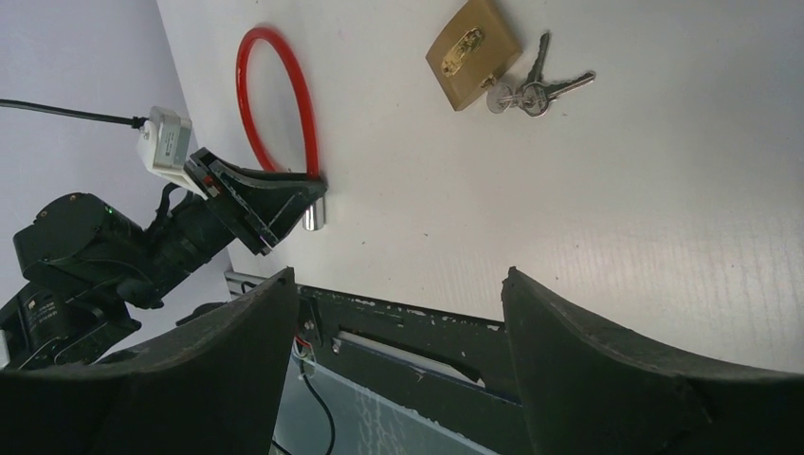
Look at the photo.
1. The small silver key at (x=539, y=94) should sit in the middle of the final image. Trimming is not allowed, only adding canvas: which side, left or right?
Right.
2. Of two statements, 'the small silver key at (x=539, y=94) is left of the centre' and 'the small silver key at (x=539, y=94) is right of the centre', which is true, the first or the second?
The second.
